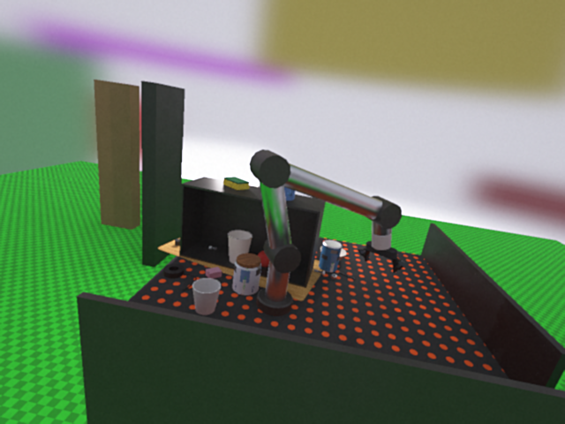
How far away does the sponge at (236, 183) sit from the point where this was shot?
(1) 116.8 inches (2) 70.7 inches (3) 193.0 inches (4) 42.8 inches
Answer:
(4) 42.8 inches
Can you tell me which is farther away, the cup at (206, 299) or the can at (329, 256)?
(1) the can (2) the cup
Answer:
(1) the can
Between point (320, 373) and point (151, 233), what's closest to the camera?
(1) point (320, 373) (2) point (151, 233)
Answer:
(1) point (320, 373)
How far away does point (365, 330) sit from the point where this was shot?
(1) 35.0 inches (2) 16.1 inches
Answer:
(1) 35.0 inches
